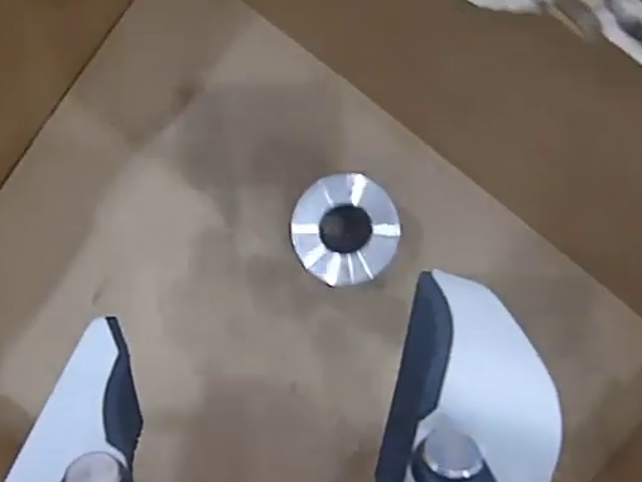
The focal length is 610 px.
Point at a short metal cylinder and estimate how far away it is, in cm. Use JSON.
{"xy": [342, 226], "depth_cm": 22.1}
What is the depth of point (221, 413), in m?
0.276
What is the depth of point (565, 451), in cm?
27.0
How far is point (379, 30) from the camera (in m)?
0.196
